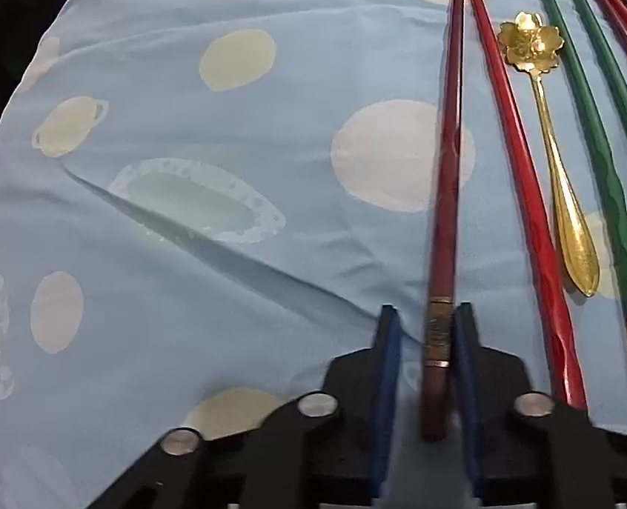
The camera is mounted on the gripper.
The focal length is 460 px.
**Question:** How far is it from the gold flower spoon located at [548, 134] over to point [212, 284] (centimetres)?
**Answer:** 12.6 cm.

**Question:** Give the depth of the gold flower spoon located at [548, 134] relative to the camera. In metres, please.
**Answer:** 0.141 m.

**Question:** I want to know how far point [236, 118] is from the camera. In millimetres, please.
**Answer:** 167 mm.

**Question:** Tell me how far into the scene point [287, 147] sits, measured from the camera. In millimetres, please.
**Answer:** 157 mm.

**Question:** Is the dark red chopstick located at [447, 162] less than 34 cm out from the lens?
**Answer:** Yes.

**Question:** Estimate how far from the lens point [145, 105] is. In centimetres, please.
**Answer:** 18.0 cm.

